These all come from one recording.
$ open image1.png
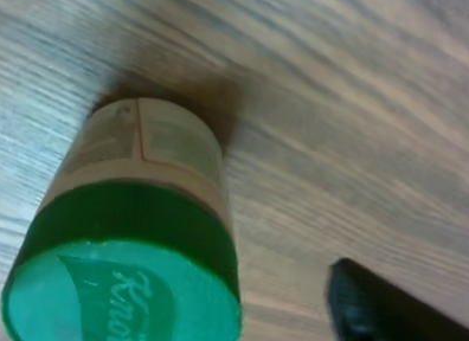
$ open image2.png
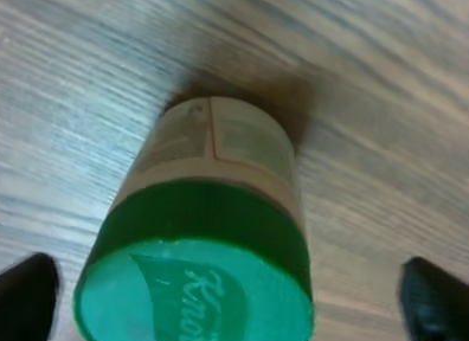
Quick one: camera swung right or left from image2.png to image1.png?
Right
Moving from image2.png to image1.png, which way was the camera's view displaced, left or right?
Right
